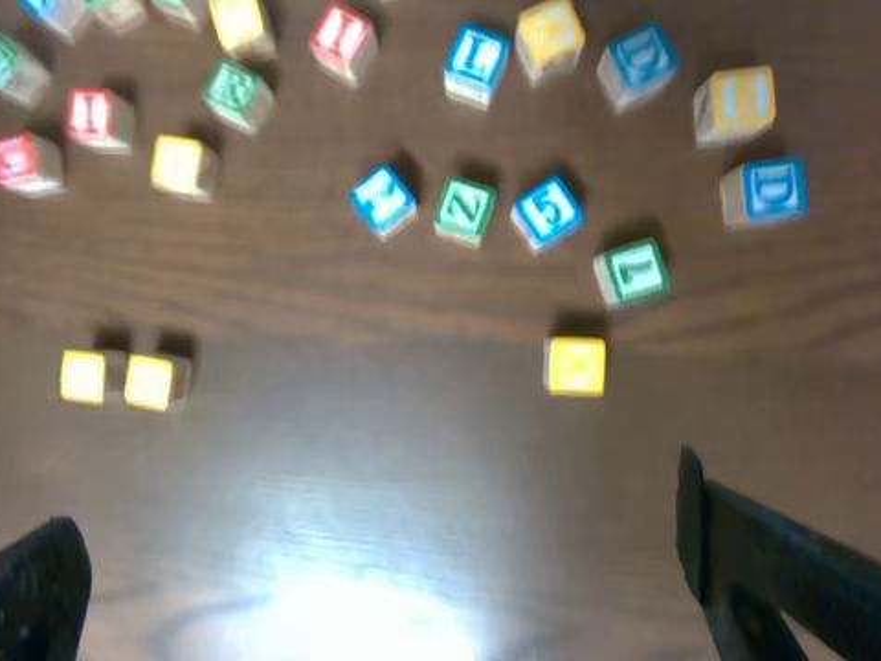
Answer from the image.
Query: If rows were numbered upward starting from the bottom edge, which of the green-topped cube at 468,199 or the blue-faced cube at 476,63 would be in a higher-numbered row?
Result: The blue-faced cube
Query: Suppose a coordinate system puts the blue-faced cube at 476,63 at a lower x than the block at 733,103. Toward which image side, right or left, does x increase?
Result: Right
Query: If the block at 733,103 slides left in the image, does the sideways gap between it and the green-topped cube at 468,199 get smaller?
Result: Yes
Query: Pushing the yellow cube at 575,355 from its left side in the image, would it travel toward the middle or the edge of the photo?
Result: The edge
